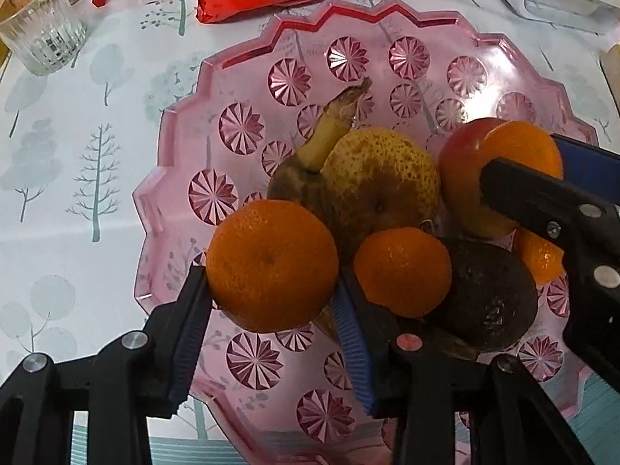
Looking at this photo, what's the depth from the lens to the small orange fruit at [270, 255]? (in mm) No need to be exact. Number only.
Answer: 104
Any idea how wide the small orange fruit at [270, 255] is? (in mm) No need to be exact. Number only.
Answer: 43
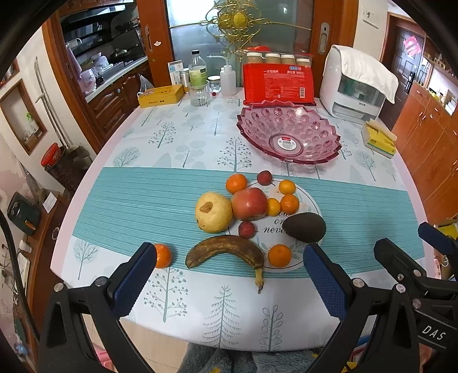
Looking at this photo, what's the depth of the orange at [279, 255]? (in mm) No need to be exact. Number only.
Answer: 267
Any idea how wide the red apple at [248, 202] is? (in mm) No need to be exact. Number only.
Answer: 63
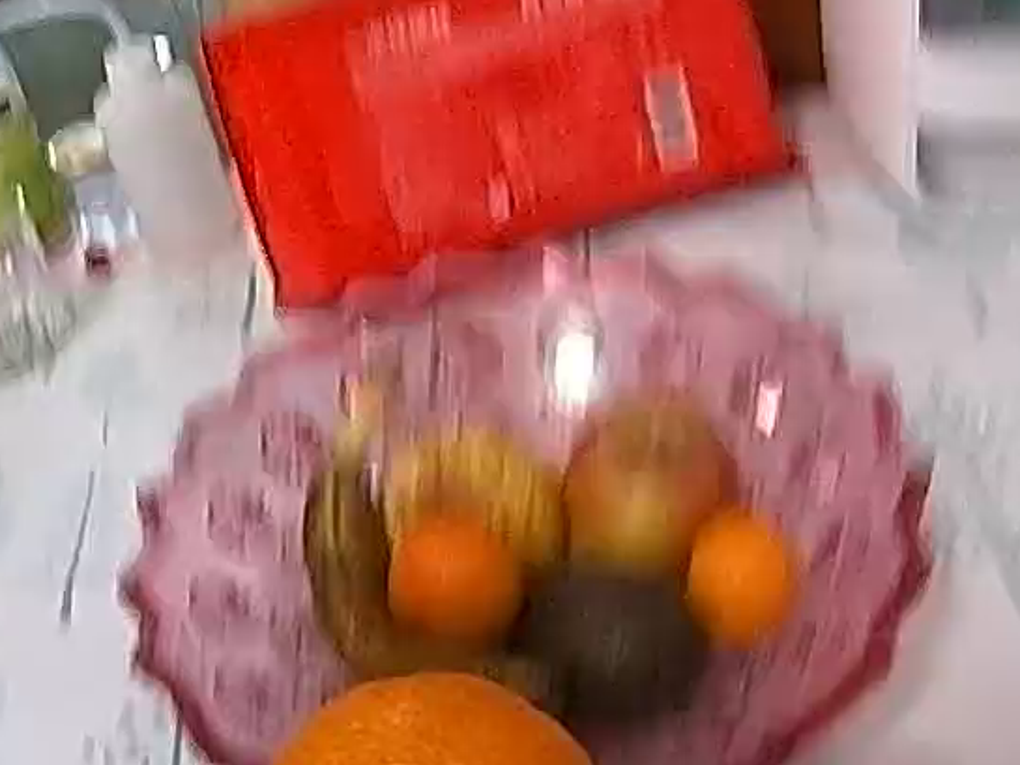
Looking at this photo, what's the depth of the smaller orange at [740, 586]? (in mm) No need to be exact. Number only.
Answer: 354
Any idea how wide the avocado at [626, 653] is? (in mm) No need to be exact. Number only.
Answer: 45
